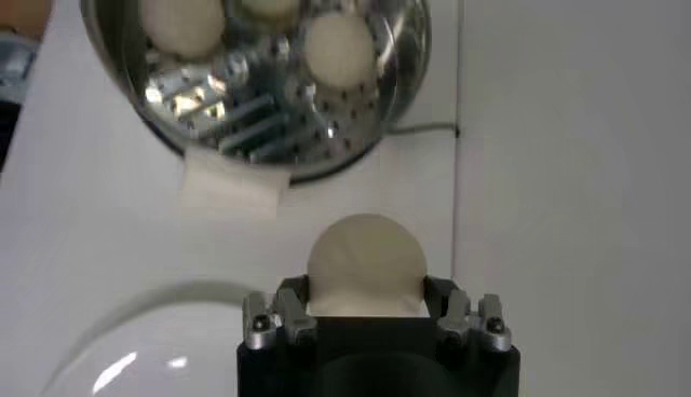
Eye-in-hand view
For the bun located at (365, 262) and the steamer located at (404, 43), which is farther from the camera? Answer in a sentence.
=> Measured from the camera, the farther of the bun located at (365, 262) and the steamer located at (404, 43) is the steamer.
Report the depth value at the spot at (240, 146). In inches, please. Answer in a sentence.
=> The depth of the spot at (240, 146) is 14 in.
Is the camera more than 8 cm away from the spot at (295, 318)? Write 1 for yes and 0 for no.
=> 1
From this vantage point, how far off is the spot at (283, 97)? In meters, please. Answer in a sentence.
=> The spot at (283, 97) is at a depth of 0.37 m.
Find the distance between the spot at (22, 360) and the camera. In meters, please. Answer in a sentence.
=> The spot at (22, 360) has a depth from the camera of 0.39 m.
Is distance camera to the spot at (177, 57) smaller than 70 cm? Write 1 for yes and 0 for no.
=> 1
